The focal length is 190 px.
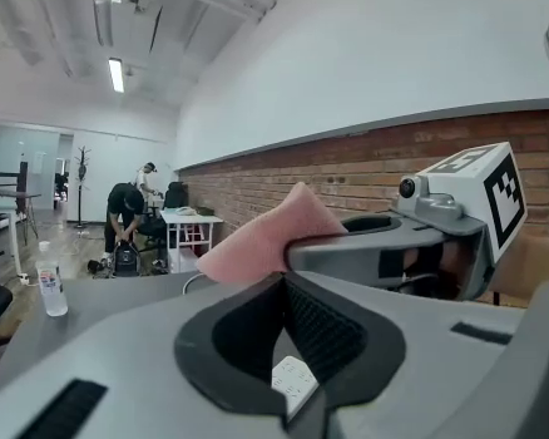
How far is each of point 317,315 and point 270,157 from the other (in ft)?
4.707

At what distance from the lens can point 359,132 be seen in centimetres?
82.3

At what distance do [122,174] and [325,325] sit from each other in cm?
537.9

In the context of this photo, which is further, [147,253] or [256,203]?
[147,253]

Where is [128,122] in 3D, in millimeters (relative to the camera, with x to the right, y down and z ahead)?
(-3660, -2223, 3584)

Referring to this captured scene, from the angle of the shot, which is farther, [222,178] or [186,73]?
[186,73]

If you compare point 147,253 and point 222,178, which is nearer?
point 222,178

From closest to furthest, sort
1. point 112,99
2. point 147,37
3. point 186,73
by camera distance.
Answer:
point 147,37 < point 186,73 < point 112,99

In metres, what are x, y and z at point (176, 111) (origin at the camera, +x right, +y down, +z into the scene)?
(-2.638, -2.749, 4.109)

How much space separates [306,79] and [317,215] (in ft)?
3.688

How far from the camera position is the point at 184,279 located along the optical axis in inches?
29.61

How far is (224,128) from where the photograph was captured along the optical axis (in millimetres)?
1793

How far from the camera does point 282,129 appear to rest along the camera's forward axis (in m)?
1.084

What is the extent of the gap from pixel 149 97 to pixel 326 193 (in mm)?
5106

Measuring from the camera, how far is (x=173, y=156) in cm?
437.5

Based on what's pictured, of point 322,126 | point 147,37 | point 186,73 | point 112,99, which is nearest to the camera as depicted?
point 322,126

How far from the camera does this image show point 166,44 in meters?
1.918

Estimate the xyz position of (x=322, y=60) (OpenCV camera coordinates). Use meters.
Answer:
(0.271, -0.860, 0.793)

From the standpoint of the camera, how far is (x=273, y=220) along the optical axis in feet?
0.400

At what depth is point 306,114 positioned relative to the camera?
92.2 cm

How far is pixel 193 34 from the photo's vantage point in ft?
5.803

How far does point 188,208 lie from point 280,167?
1.581 m

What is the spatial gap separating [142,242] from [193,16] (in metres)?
3.726
